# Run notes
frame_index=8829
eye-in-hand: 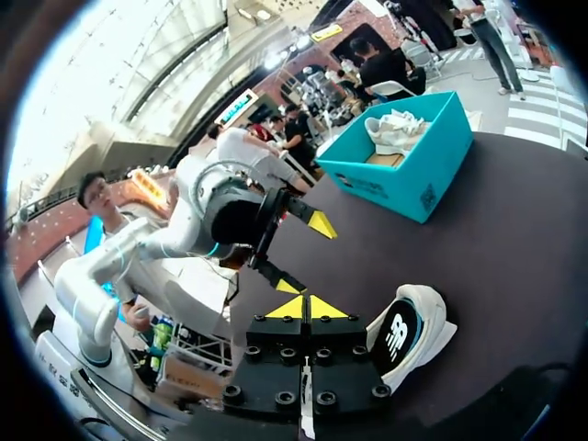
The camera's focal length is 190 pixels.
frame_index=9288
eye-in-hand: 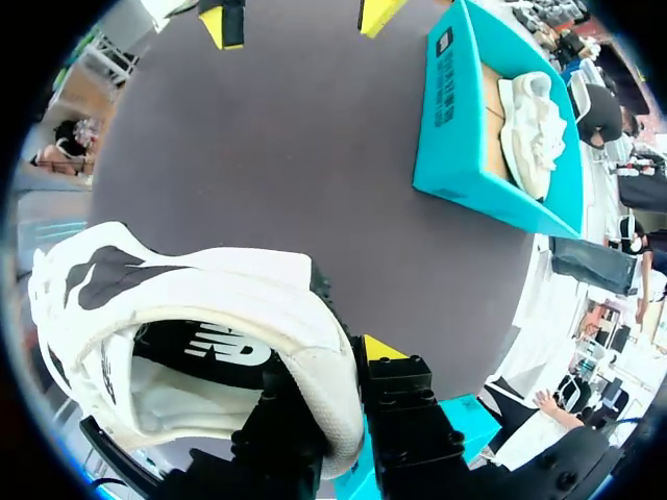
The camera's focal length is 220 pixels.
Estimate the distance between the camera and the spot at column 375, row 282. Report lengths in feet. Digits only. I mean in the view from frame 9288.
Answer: 1
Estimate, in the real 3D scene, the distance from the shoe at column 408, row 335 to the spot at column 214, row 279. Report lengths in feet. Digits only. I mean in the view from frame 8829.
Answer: 3
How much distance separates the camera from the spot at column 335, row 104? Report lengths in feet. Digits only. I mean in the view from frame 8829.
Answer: 13
